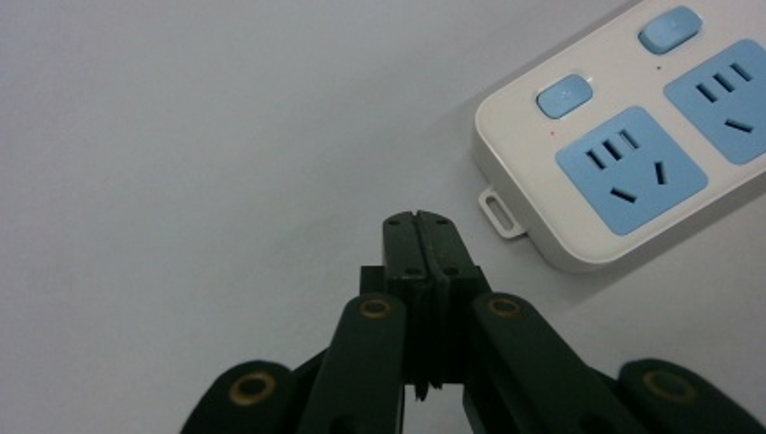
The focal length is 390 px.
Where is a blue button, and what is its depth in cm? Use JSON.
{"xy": [569, 93], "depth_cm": 13.8}
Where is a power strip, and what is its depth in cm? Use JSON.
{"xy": [624, 131], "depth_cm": 13.1}
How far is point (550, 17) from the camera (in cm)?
17.9
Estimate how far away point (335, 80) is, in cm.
19.1
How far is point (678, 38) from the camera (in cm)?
13.3
